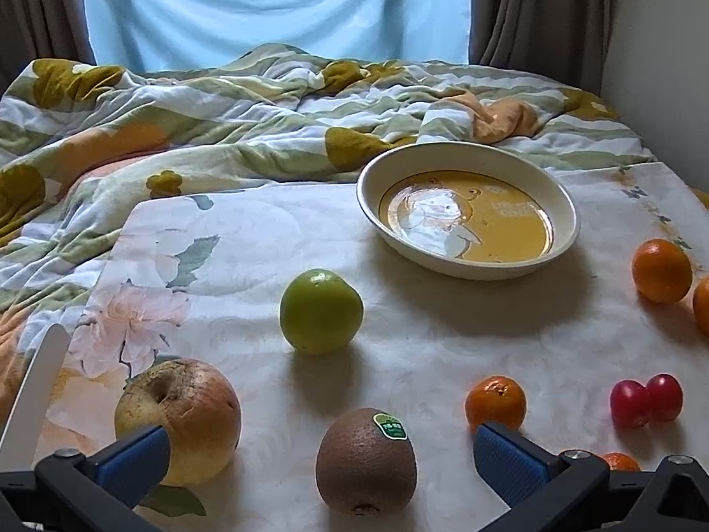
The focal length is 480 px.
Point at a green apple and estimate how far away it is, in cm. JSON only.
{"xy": [320, 309], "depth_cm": 29.1}
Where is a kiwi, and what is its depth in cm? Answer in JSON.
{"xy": [365, 467], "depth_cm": 22.2}
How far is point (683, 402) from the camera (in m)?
0.265
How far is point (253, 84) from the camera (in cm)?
103.2
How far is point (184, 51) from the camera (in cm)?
138.9
